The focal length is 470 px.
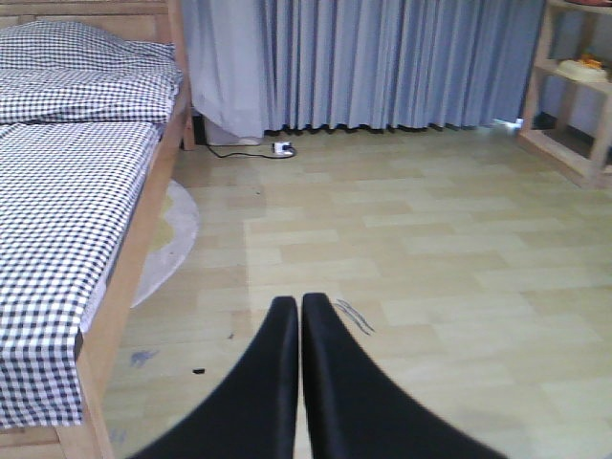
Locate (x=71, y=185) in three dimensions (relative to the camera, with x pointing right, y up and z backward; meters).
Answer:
(-0.555, 0.060, -1.179)

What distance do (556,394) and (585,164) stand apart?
1.557 metres

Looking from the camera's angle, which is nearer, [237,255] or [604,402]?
[604,402]

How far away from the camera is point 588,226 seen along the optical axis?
6.699 ft

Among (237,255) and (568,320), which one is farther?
(237,255)

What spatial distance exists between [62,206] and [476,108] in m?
2.683

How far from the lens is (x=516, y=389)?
126.7cm

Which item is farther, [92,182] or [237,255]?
[237,255]

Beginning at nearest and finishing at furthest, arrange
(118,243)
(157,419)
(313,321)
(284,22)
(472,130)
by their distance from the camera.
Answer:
(313,321) → (118,243) → (157,419) → (284,22) → (472,130)

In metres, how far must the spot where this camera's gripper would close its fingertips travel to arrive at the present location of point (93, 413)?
0.878

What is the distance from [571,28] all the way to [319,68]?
1409mm

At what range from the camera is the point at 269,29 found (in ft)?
8.872

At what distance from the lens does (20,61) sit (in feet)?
6.890

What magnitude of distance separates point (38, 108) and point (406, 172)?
1.722 metres

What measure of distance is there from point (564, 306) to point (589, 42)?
69.30 inches

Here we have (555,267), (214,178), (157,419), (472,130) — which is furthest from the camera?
(472,130)

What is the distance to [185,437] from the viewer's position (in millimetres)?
63

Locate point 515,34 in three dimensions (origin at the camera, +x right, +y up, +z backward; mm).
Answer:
(1324, 1048, -2863)

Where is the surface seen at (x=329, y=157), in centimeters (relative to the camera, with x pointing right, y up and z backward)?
(19.5, 29.7, -270.0)

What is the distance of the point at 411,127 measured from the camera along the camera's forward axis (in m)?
3.077

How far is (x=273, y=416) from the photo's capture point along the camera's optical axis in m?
0.068

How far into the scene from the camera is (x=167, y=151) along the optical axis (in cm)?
185.0

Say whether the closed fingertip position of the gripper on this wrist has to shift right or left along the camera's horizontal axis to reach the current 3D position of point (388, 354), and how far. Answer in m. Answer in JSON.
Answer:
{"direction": "right", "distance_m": 0.269}

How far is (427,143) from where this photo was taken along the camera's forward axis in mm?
2909

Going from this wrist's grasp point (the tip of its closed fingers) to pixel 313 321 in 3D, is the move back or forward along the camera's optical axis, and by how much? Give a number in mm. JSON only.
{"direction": "back", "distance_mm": 20}

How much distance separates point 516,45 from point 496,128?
525 millimetres

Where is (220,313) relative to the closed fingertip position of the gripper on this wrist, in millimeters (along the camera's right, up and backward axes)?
(-239, -302, -1389)
